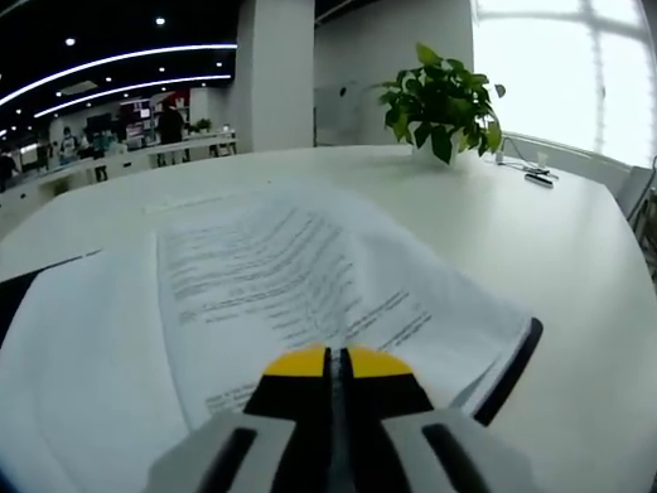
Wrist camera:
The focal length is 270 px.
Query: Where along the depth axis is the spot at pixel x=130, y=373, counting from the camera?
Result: 3.8 inches
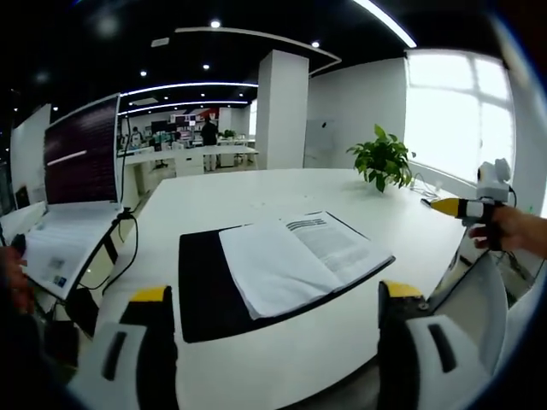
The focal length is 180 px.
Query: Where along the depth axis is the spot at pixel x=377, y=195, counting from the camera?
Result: 34.4 inches
